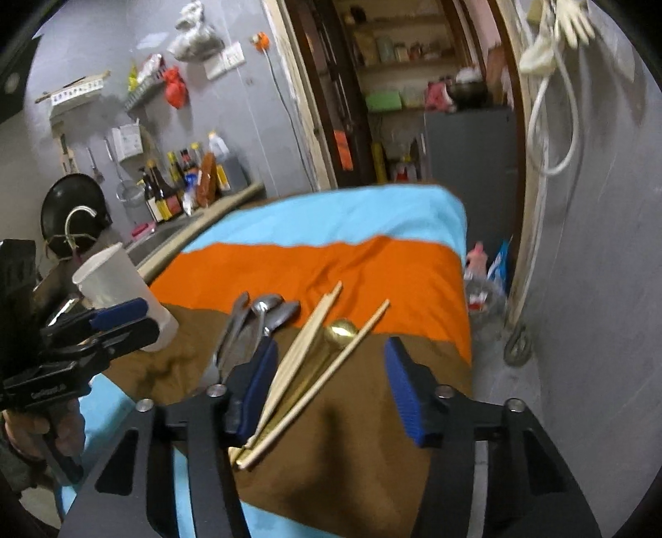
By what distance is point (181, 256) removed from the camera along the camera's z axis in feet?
1.530

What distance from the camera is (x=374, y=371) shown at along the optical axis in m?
0.179

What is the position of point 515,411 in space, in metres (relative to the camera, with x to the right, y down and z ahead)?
(0.061, 0.044, 0.057)

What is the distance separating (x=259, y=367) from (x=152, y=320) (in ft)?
0.326

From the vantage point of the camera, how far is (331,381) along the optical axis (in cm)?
18.0

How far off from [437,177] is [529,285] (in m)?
0.607

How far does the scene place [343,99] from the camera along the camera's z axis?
1.240 meters

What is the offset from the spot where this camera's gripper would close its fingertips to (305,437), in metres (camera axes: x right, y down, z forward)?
(-0.016, 0.070, 0.014)

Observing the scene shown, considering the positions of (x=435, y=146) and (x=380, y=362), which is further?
(x=435, y=146)

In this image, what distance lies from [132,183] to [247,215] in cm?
80.4

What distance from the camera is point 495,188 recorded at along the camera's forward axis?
36.28 inches

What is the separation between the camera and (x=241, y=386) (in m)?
0.079

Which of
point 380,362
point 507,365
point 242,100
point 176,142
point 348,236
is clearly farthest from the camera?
point 176,142

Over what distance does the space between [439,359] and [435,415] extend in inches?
4.86

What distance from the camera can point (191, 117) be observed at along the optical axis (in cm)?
76.5

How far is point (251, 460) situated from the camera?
12.8 cm

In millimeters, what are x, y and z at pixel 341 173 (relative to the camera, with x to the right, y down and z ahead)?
(48, -381, 888)

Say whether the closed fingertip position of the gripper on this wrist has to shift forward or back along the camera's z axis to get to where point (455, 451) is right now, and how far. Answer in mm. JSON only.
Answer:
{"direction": "back", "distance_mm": 81}

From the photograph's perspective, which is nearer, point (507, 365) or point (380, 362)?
point (380, 362)

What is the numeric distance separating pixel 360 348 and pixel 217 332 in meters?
0.156

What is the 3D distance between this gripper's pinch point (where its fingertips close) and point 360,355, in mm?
75

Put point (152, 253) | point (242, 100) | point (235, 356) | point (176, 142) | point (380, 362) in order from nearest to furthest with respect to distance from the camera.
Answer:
point (380, 362)
point (235, 356)
point (152, 253)
point (242, 100)
point (176, 142)

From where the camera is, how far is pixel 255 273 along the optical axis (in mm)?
342

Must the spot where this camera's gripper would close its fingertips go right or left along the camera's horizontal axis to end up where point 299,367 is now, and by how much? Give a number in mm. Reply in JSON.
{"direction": "left", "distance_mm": 25}

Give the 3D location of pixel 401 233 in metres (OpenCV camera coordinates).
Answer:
(0.096, -0.057, 0.327)

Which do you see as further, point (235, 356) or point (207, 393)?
point (235, 356)

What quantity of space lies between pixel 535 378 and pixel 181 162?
1.686 m
